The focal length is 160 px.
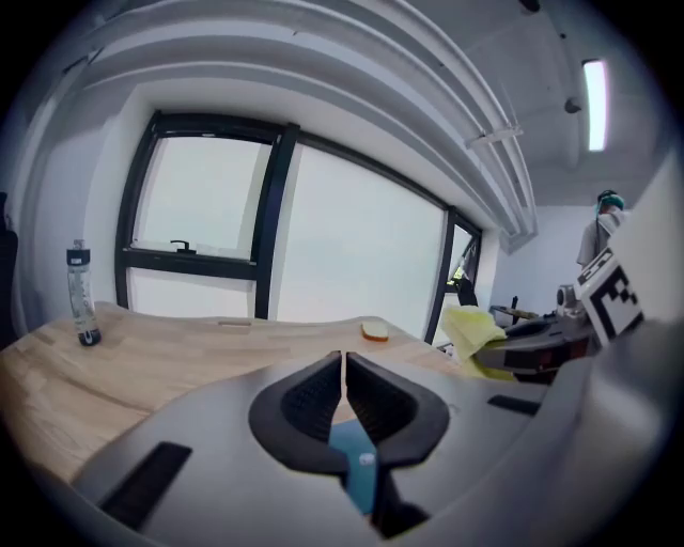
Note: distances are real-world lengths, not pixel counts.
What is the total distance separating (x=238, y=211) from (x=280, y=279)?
479mm

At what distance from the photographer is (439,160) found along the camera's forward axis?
96.5 cm

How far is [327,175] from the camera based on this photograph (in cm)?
99.7

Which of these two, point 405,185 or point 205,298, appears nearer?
point 205,298

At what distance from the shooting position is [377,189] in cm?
117.6

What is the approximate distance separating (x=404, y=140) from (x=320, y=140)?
539 mm

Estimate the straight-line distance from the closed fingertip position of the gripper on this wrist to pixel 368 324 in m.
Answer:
0.603

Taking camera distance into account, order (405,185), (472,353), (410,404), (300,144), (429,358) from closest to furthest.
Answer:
(410,404) < (472,353) < (429,358) < (300,144) < (405,185)

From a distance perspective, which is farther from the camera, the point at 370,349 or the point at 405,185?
the point at 405,185

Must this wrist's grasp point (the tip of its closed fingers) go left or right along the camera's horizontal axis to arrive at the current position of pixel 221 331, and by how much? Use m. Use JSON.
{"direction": "left", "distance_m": 0.397}

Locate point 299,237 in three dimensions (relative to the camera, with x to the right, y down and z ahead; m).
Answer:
(-0.255, -0.222, 0.984)

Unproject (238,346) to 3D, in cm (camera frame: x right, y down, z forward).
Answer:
(-29.0, 21.1, 39.3)

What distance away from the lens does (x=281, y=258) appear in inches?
37.55

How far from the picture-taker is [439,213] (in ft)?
5.023

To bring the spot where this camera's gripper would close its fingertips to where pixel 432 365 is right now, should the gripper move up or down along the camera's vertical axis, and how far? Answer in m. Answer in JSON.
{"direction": "down", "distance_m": 0.238}

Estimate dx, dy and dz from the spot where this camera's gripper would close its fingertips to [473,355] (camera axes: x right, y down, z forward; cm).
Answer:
(14.5, 4.1, 3.1)

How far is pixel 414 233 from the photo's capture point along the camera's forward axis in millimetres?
1393

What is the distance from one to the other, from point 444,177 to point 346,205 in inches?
32.89

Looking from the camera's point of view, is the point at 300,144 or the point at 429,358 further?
the point at 300,144

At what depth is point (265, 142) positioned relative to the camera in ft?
2.491

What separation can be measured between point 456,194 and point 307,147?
1.371 m

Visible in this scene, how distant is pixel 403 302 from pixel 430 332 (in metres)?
0.580

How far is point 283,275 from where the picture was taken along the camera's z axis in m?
0.972

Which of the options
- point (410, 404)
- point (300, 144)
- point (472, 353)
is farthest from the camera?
point (300, 144)

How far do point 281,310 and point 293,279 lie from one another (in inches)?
8.57

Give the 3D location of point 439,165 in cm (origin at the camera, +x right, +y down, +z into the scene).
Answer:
(74.8, -81.5, 96.8)

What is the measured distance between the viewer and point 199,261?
2.333 ft
